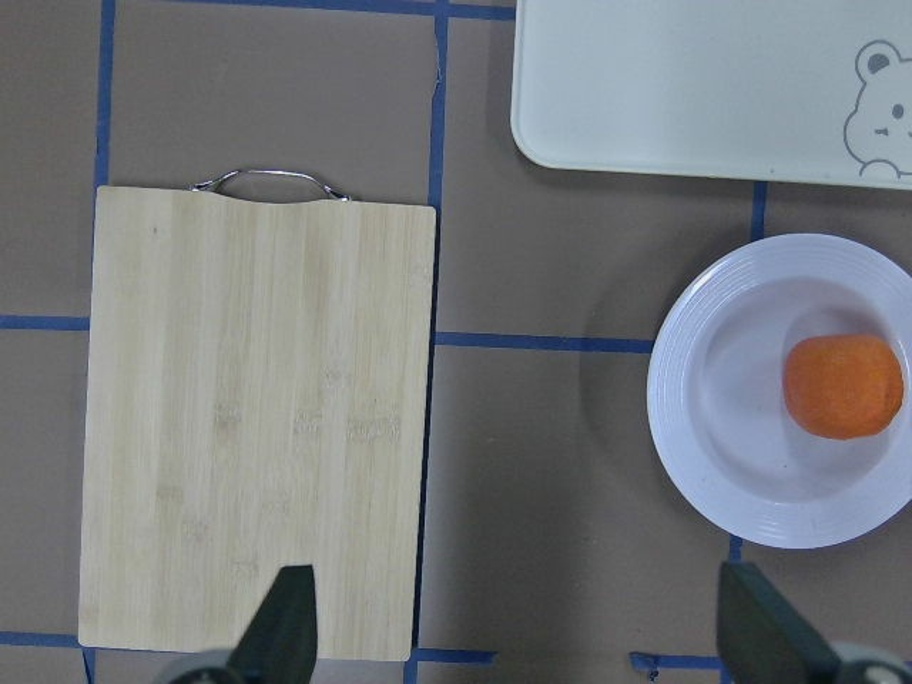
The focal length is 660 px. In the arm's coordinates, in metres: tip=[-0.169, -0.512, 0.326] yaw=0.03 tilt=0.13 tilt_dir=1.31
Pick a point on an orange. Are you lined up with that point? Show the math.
Orange: at (844, 378)
Going straight down, the gripper lands at: (464, 425)
Error right in the picture ~ 0.244 m
Error up in the picture ~ 0.032 m
Picture right, in the arm's axes = (cos(yaw), sin(yaw)) = (cos(0.03), sin(0.03)) = (1.000, 0.030)
Picture up, in the arm's axes = (-sin(yaw), cos(yaw)) = (-0.030, 1.000)
Move = error right * picture right + error up * picture up = 0.244 * (1.000, 0.030) + 0.032 * (-0.030, 1.000) = (0.243, 0.039) m
Goal = tip + move = (-0.169, -0.512) + (0.243, 0.039) = (0.074, -0.473) m
Length of the move = sqrt(0.243**2 + 0.039**2) = 0.246 m
Lined up (within 0.02 m)? 0.246 >= 0.02, so no
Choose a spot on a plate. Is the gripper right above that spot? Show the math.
Plate: at (787, 488)
Going straight down, the gripper lands at: (464, 425)
Error right in the picture ~ 0.233 m
Error up in the picture ~ -0.050 m
Picture right, in the arm's axes = (cos(yaw), sin(yaw)) = (cos(0.03), sin(0.03)) = (1.000, 0.030)
Picture up, in the arm's axes = (-sin(yaw), cos(yaw)) = (-0.030, 1.000)
Move = error right * picture right + error up * picture up = 0.233 * (1.000, 0.030) + (-0.050) * (-0.030, 1.000) = (0.235, -0.043) m
Goal = tip + move = (-0.169, -0.512) + (0.235, -0.043) = (0.066, -0.555) m
Length of the move = sqrt(0.235**2 + (-0.043)**2) = 0.239 m
Lined up (within 0.02 m)? 0.239 >= 0.02, so no
